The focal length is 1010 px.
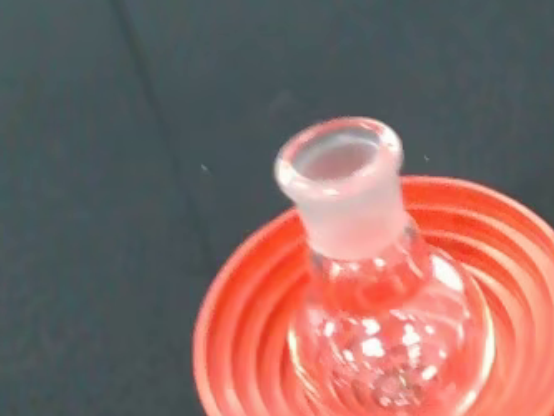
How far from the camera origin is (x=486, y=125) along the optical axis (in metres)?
0.351

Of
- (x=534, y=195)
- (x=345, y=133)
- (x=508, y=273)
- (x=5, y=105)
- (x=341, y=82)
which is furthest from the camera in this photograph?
(x=5, y=105)

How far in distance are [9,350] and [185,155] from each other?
97mm

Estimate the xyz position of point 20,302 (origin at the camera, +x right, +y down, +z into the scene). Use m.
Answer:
(-0.086, 0.032, 0.346)

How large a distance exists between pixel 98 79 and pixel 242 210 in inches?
4.38

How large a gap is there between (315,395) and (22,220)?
17.2 centimetres

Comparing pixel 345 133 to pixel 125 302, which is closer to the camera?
pixel 345 133

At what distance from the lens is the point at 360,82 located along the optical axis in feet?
1.262

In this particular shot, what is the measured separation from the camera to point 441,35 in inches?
15.46

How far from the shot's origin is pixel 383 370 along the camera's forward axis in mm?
232

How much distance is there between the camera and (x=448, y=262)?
0.239 metres

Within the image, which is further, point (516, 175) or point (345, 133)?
point (516, 175)

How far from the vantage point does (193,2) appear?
451 mm

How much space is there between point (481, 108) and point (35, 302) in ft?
0.549

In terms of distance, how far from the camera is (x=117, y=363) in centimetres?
31.7

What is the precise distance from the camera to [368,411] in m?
0.236

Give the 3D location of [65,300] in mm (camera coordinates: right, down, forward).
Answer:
(-70, 31, 342)

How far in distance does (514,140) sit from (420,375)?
0.444ft

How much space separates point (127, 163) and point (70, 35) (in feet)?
0.320

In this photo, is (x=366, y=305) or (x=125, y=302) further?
(x=125, y=302)

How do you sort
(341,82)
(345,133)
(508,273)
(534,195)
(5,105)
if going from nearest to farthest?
1. (345,133)
2. (508,273)
3. (534,195)
4. (341,82)
5. (5,105)

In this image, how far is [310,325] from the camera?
0.793 ft

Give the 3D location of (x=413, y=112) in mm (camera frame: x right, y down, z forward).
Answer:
(49, -34, 365)
